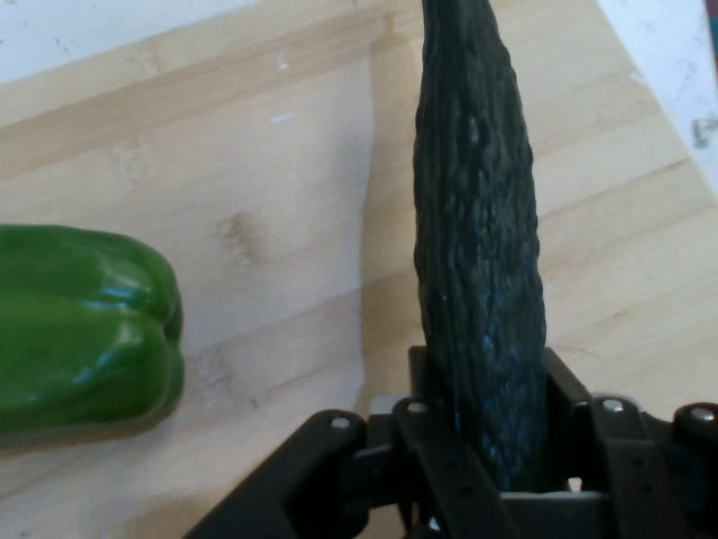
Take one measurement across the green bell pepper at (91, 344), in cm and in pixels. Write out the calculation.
Actual size ≈ 6.1 cm
Endpoints: (91, 231), (91, 430)
Apparent size = 430 - 231 = 199 px
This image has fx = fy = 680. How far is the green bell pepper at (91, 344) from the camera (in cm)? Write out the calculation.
Depth = focal length · actual size / apparent size = 680 · 6.1 / 199 = 20.8 cm
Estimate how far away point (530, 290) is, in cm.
15.5
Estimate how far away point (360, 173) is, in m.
0.286
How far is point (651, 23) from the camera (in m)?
0.336
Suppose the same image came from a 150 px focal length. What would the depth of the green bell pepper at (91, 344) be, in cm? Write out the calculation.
Depth = focal length · actual size / apparent size = 150 · 6.1 / 199 = 4.6 cm
